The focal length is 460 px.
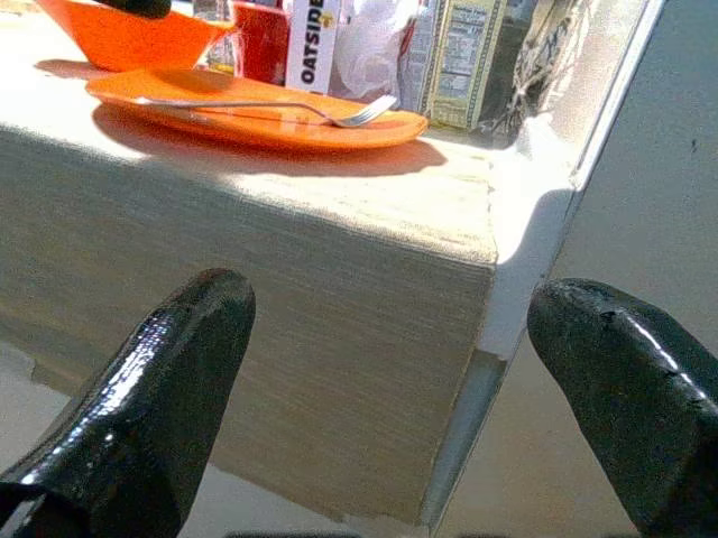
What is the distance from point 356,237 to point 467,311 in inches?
2.05

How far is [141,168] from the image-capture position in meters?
0.20

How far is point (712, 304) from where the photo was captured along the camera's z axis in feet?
0.50

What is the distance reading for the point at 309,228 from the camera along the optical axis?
0.607 feet

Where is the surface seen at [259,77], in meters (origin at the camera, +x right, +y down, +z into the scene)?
(-0.120, -0.220, 0.544)

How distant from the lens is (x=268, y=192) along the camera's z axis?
19.4 cm

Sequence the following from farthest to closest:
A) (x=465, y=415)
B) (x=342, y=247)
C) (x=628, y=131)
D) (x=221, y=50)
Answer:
(x=221, y=50), (x=465, y=415), (x=342, y=247), (x=628, y=131)

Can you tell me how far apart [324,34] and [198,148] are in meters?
0.29

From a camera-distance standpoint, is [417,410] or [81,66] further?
[81,66]

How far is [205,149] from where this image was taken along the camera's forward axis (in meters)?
0.24

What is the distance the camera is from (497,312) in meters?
0.17

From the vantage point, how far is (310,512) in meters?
0.28

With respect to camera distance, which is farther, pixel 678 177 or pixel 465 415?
pixel 465 415

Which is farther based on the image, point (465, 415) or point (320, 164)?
point (320, 164)

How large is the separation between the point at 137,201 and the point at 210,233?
40 millimetres

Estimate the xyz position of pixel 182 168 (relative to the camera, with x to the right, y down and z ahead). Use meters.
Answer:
(-0.080, -0.041, 0.203)

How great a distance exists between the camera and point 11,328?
30.2 cm

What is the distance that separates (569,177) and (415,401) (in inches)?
4.45

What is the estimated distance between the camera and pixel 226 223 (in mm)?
197

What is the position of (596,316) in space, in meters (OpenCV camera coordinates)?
(0.041, 0.010, 0.079)

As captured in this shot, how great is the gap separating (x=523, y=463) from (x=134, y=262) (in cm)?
20.9

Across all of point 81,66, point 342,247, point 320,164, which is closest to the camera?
point 342,247

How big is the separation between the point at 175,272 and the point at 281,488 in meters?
0.15
